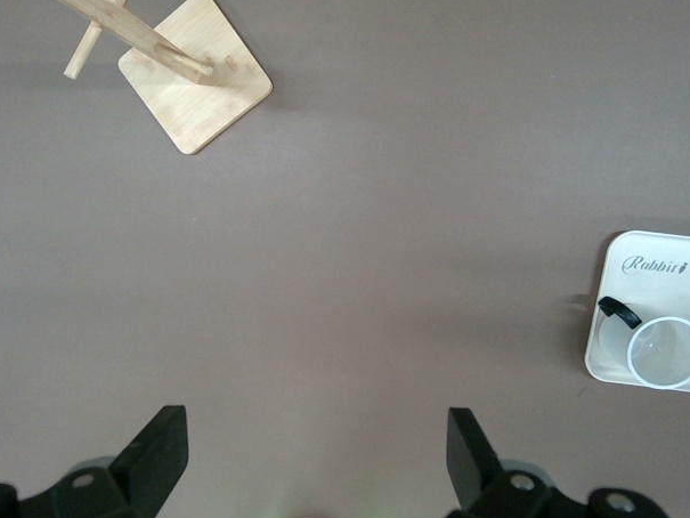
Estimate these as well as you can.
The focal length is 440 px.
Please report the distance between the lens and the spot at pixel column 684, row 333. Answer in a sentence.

The spot at pixel column 684, row 333 sits 558 mm from the camera.

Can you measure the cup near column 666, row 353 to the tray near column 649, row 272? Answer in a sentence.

The tray near column 649, row 272 lies at a distance from the cup near column 666, row 353 of about 112 mm.

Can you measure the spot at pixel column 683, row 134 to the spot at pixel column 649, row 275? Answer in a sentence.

The real-world distance between the spot at pixel column 683, row 134 and the spot at pixel column 649, row 275 is approximately 194 mm.

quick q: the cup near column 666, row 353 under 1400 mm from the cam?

Yes.

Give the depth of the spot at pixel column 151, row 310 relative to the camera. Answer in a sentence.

From the viewpoint of this photo, the spot at pixel column 151, row 310 is 670 mm away.

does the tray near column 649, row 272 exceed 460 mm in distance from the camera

Yes.

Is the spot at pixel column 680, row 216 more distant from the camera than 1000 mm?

No.

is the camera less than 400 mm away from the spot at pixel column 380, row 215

No.

